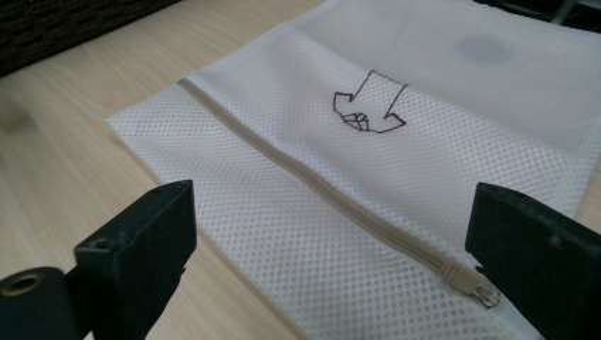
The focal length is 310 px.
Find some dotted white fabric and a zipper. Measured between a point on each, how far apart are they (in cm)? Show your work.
Dotted white fabric: pixel (495, 123), depth ~ 21.8 cm
Zipper: pixel (464, 279), depth ~ 14.8 cm
Gap across the image ~ 10.5 cm
Depth gap = 21.8 - 14.8 = 7.0 cm
Straight-line distance = sqrt(gap across the image**2 + depth gap**2) = sqrt(10.5**2 + 7.0**2) = 12.6 cm
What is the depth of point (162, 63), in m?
0.300
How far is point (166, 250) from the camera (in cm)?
7.4
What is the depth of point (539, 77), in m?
0.268
